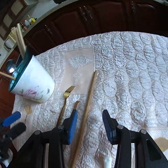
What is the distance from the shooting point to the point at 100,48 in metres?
0.191

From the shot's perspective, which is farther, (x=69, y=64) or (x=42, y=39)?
(x=42, y=39)

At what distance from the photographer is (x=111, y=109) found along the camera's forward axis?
138 millimetres

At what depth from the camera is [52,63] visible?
0.863 ft

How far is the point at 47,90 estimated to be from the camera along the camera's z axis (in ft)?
0.675

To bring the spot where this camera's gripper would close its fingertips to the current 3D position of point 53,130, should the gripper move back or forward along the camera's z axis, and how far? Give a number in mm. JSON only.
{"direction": "back", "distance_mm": 56}

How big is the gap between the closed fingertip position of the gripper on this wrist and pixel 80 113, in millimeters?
38

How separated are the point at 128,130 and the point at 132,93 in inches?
3.60

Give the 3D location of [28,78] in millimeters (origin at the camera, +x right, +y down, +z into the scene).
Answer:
(-123, -15, 144)

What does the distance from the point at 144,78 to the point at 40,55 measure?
1.227 feet

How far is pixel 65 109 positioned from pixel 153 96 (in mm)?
198

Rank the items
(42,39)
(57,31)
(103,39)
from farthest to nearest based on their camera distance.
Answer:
(42,39)
(57,31)
(103,39)

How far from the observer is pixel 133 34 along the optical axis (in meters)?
0.152

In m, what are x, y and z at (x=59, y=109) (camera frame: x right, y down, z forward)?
(-0.061, 0.061, 0.182)

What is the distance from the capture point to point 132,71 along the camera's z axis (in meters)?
0.154

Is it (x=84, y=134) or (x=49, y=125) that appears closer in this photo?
(x=84, y=134)

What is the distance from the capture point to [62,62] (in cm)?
24.7

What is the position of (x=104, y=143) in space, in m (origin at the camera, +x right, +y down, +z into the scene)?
(0.035, 0.103, 0.108)

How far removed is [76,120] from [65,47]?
22.1 centimetres

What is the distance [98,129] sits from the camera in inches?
4.98

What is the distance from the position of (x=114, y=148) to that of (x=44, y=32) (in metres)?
1.033

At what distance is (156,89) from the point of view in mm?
115

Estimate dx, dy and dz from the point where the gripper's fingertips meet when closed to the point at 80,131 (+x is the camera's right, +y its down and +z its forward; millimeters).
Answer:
(-17, 43, 12)

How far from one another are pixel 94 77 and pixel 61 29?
0.773m

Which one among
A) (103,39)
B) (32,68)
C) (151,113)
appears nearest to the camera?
(151,113)

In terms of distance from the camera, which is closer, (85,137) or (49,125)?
(85,137)

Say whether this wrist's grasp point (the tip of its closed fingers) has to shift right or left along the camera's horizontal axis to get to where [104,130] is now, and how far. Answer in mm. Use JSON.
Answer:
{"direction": "right", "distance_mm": 28}
